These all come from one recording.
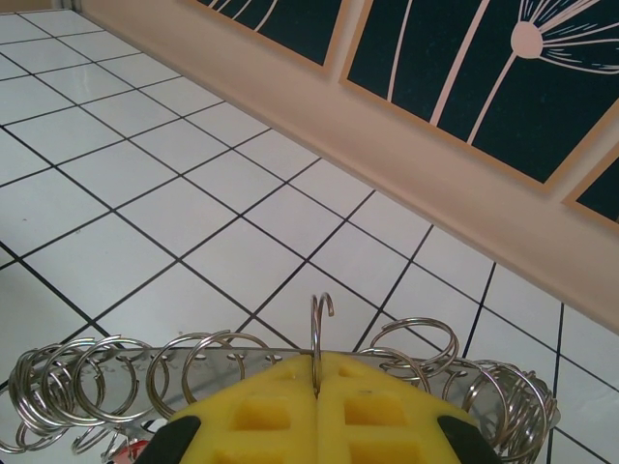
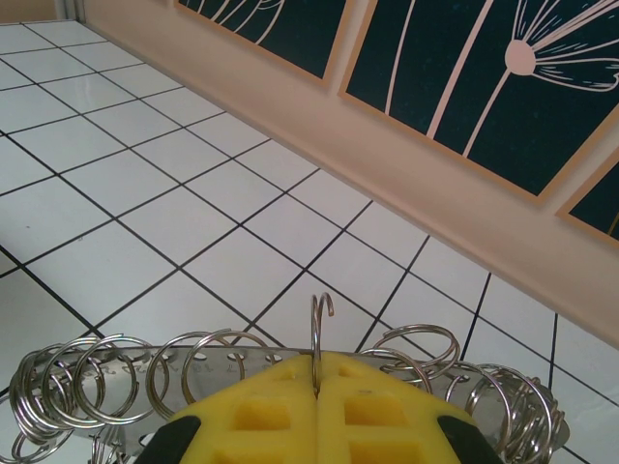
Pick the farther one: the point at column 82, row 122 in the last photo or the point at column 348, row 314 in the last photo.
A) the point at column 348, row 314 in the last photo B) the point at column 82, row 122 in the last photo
B
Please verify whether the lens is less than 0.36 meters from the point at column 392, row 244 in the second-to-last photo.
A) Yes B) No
B
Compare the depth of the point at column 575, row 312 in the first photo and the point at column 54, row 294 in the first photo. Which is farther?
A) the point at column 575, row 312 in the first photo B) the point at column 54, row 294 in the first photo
A
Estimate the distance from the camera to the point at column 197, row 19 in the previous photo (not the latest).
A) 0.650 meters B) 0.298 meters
A
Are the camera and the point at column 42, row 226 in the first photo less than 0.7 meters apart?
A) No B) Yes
B
